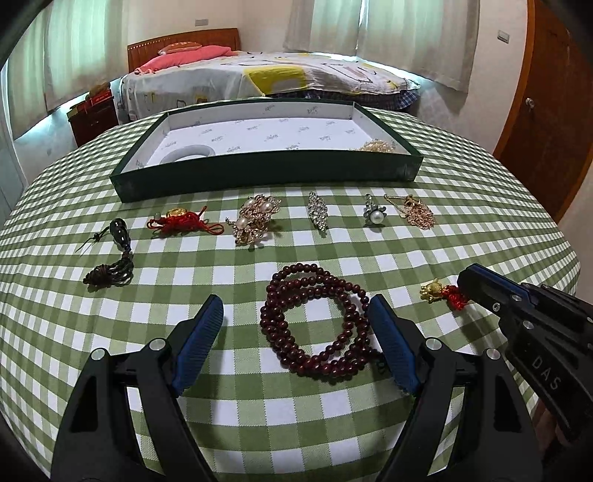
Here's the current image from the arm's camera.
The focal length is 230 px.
The surface at (427, 91) vs the surface at (274, 147), which is nearer the lens?
=> The surface at (274, 147).
In this image, is the surface at (395, 327) over 49 millimetres away from the camera? Yes or no?
=> Yes.
Determine the distance from the surface at (337, 393) to the surface at (133, 227). In mm, please. No need to be exact. Write numbers in words.
=> Two hundred two millimetres.
What's the distance from my viewpoint to the surface at (270, 353)? In mm, please. No need to be exact. Write numbers in words.
=> One hundred eleven millimetres.
Depth estimate for the surface at (308, 356), please. In mm, please. No need to be exact. Write numbers in words.
=> One hundred nine millimetres.
Tell me how far into the scene the surface at (133, 227) sits, measured from the camera. In mm, please. No need to be exact. Write numbers in words.
=> One hundred sixty-six millimetres.
Depth estimate for the surface at (337, 393), please. In mm, please. No need to be exact. Write numbers in words.
=> Ninety-eight millimetres.
How far from the surface at (427, 91) is the surface at (274, 147)? In mm, please. No need to be exact. Write numbers in words.
=> One thousand six hundred sixty-two millimetres.
